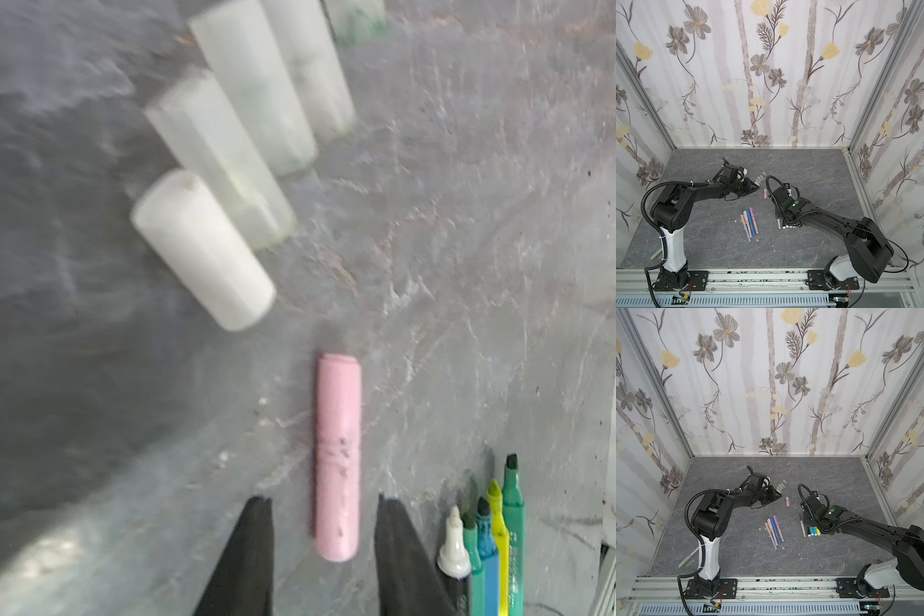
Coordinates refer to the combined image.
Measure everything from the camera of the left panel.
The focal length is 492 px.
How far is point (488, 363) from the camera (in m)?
0.252
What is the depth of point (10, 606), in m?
0.086
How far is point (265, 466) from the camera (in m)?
0.133
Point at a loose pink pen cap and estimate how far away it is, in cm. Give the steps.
Position in the image: (338, 455)
Edge pixels: (334, 562), (339, 352)
Apparent size = sqrt((339 - 334)**2 + (562 - 352)**2) = 210 px
Real size ~ 6.1 cm
Depth = focal length * real size / apparent size = 492 * 6.1 / 210 = 14.3 cm
